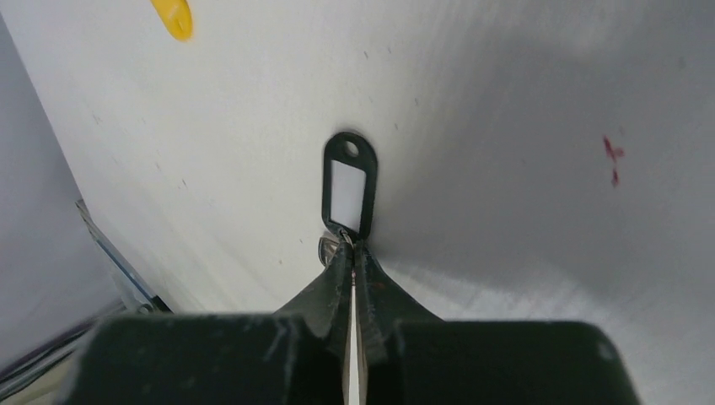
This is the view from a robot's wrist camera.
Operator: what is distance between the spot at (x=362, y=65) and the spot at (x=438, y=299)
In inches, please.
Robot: 3.5
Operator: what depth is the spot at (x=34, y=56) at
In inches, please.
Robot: 13.0
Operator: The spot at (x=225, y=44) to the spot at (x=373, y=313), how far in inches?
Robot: 5.1
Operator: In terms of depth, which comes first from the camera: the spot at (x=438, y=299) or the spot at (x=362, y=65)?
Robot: spot at (x=362, y=65)
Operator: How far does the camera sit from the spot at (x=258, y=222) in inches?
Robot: 7.9
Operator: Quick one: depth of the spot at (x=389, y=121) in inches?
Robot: 4.6
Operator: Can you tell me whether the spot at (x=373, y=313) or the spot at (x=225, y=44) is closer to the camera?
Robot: spot at (x=373, y=313)
